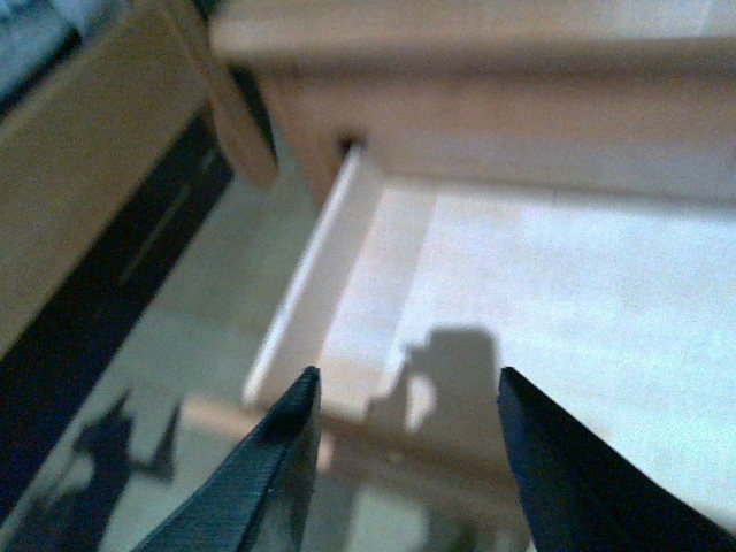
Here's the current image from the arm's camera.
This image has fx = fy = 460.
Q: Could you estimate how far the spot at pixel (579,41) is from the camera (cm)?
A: About 22.2 centimetres from the camera.
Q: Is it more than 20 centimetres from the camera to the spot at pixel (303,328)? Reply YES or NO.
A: YES
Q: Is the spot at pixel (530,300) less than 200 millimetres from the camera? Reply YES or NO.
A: NO
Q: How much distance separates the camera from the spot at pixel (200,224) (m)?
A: Close to 0.901 metres.
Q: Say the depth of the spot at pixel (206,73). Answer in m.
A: Estimated at 0.724 metres.
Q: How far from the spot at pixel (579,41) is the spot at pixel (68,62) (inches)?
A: 22.7 inches
